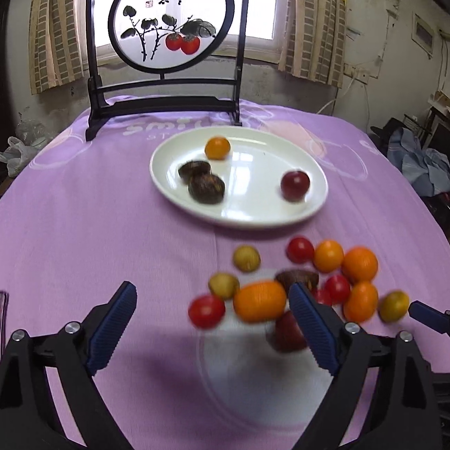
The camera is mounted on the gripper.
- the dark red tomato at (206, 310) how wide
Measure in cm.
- 3.1 cm
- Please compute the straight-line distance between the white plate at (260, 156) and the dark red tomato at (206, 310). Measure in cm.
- 28.2 cm
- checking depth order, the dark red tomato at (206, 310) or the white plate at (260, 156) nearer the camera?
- the dark red tomato
